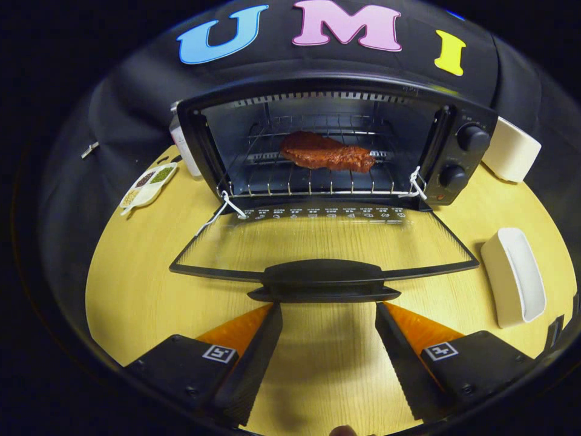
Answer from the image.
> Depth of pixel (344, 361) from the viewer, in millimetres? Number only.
132
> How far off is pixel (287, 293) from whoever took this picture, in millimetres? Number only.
144
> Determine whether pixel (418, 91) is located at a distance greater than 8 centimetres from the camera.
Yes.
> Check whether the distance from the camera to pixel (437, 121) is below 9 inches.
Yes.
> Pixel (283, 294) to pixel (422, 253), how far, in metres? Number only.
0.169
